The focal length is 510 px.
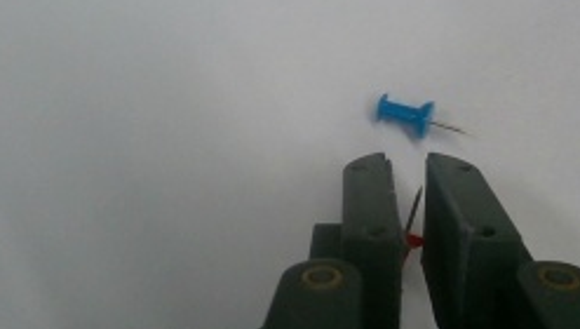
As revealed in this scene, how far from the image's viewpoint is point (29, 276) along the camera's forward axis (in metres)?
0.132

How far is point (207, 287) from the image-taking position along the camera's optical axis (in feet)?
0.404

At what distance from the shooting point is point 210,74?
0.136 meters

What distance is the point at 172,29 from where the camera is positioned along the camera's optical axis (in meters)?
0.141

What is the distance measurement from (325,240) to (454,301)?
24 millimetres

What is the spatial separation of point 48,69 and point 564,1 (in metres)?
0.137

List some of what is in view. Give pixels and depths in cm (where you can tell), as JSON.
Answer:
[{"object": "red pushpin", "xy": [412, 238]}, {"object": "blue pushpin", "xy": [405, 113], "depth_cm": 12.1}]

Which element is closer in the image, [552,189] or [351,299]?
[351,299]

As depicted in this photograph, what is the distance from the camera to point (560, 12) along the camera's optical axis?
0.124 meters

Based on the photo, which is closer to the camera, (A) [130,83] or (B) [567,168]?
(B) [567,168]

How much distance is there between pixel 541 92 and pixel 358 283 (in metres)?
0.081

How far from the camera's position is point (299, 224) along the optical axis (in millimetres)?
123

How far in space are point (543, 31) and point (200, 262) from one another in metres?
0.103

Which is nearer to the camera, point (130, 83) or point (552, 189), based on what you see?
point (552, 189)

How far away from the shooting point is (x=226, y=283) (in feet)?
0.402

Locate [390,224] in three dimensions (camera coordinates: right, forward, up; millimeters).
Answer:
(16, 78, -9)

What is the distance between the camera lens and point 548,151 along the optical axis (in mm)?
116

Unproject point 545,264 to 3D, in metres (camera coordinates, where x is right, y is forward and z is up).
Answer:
(0.037, 0.069, -0.014)
